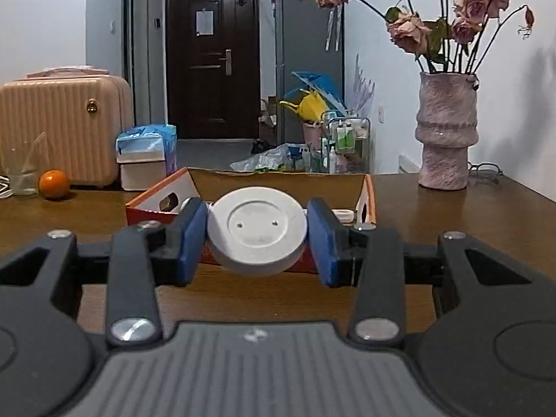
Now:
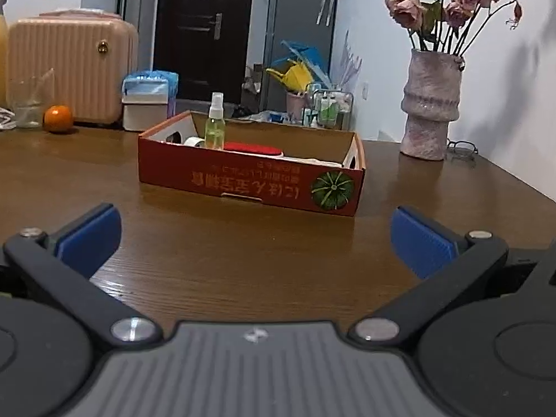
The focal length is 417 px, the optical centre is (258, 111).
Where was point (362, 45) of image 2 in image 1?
[373, 68]
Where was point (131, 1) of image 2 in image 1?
[138, 46]
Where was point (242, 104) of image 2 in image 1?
[261, 138]
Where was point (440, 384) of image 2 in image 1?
on the gripper
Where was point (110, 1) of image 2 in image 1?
[116, 48]
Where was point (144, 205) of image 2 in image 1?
hidden
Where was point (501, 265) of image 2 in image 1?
on the gripper
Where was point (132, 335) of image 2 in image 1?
on the gripper
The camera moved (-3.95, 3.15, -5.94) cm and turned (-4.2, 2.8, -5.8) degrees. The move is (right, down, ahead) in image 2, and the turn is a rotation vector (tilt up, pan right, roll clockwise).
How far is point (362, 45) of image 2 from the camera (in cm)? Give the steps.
In image 1: (373, 68)
Lens distortion: small
Without the rotation = (373, 68) rotated by (4.2, -2.8, 5.8) degrees = (358, 48)
Shift in x = 358 - 362 = -4 px, too small to triangulate
Depth by eye: about 240.7 cm
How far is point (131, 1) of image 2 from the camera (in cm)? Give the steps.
In image 1: (138, 46)
Lens distortion: too large to triangulate
Depth by eye: about 431.9 cm
